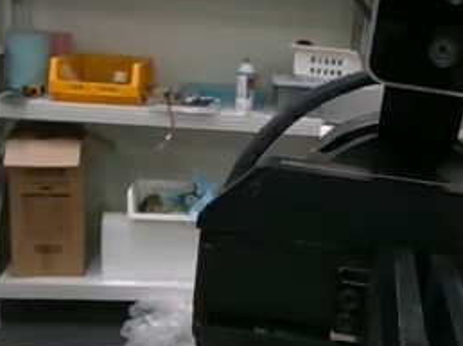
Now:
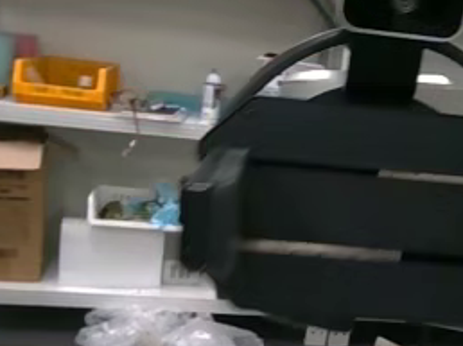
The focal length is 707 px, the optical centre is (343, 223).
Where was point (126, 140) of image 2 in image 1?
[162, 134]
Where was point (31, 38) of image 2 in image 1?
[65, 36]
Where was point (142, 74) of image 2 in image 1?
[176, 66]
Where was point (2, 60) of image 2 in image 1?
[39, 58]
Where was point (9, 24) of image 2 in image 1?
[44, 22]
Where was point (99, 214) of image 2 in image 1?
[139, 207]
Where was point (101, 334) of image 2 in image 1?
[145, 326]
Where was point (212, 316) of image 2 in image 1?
hidden
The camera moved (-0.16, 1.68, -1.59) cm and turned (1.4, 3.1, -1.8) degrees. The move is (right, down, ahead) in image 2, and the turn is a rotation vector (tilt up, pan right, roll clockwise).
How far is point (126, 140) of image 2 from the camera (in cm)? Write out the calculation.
Match in image 1: (162, 134)
Lens distortion: small
Corrected for the turn = (162, 134) rotated by (-1.4, -3.1, 1.8) degrees = (124, 144)
Shift in y = 144 - 140 = 4 px, too small to triangulate
Depth by eye ≈ 288.3 cm
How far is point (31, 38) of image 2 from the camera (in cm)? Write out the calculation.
Match in image 1: (65, 36)
Lens distortion: small
Corrected for the turn = (65, 36) rotated by (-1.4, -3.1, 1.8) degrees = (28, 41)
Shift in x = 28 - 31 = -3 px, too small to triangulate
Depth by eye ≈ 279.5 cm
